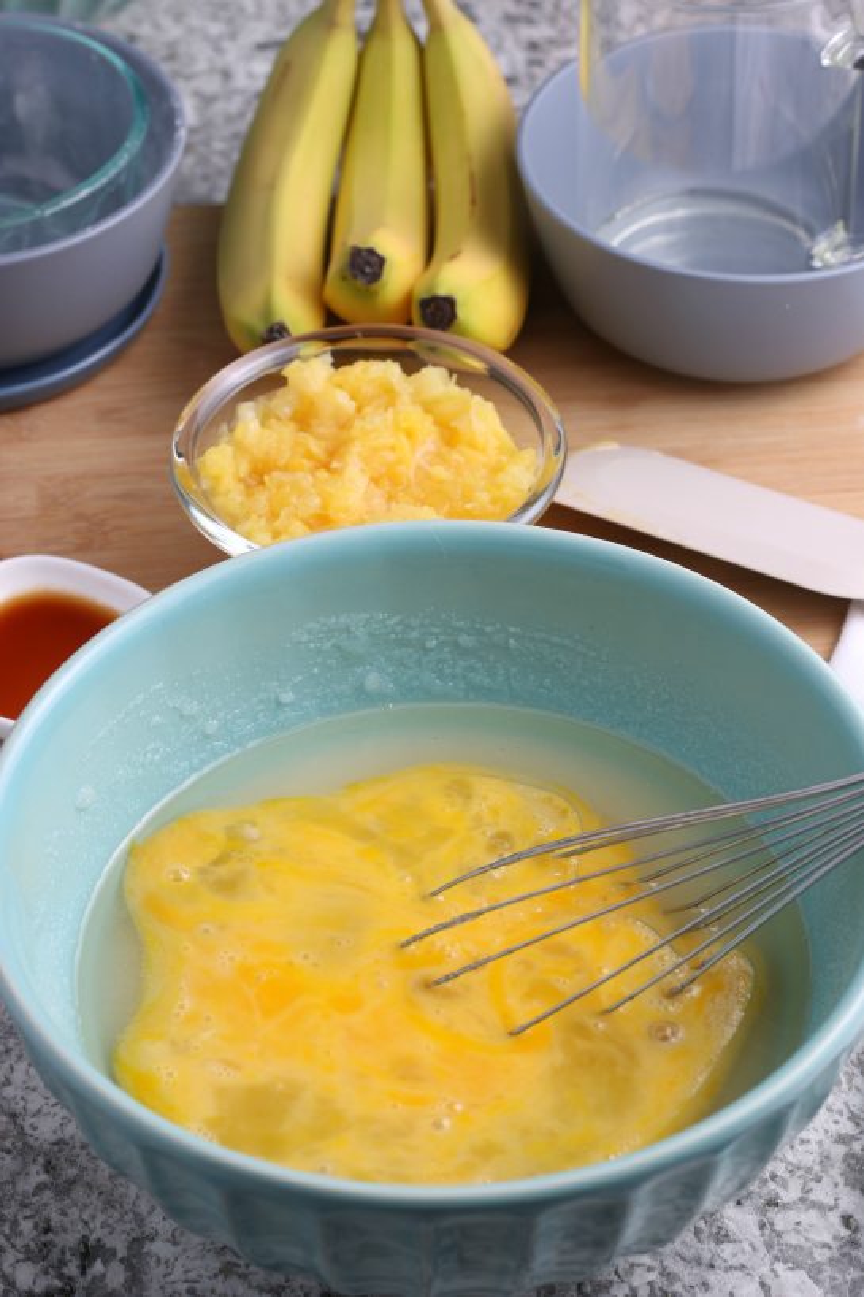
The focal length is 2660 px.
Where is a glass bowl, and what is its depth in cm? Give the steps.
Location: (343, 351)
Edge pixels: (178, 424), (546, 395)
Size in the image = sqrt((546 - 178)**2 + (424 - 395)**2) = 369 px
Real size ~ 11.4 cm
Depth = focal length * real size / size in the image = 2660 * 11.4 / 369 = 82.2 cm
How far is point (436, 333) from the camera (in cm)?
83.2
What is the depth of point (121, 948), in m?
0.643
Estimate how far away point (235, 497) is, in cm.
78.0
